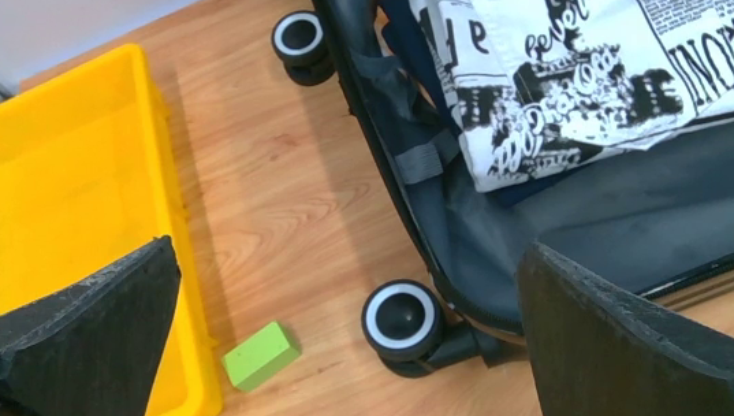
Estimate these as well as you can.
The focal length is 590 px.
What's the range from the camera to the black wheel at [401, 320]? 38.5 centimeters
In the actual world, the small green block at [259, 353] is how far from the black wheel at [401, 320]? 11.3 centimeters
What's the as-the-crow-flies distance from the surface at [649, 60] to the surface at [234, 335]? 35.5 centimeters
